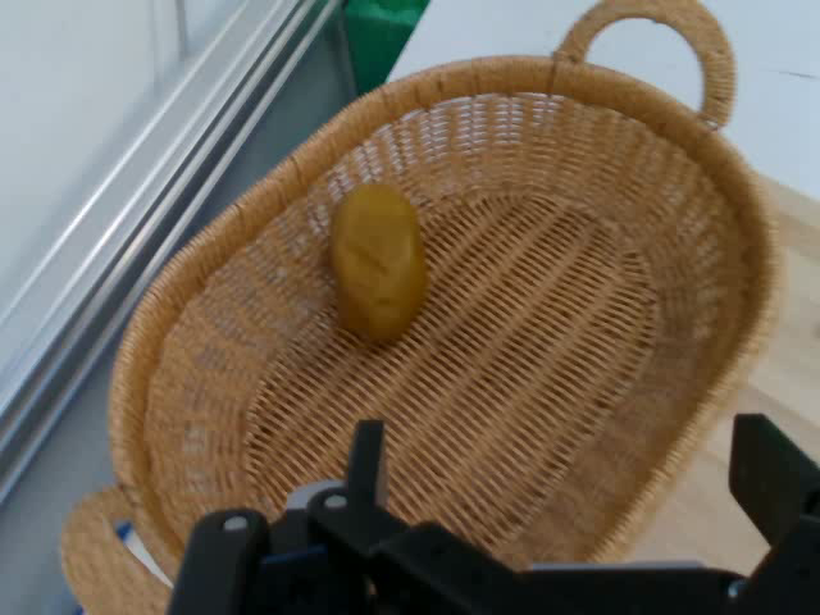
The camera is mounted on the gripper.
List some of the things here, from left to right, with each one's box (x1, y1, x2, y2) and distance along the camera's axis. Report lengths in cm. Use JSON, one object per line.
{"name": "brown wicker basket", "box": [63, 0, 779, 614], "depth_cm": 45.5}
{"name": "yellow-brown potato", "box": [331, 184, 428, 342], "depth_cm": 41.0}
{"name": "green box", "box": [345, 0, 429, 95], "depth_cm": 80.7}

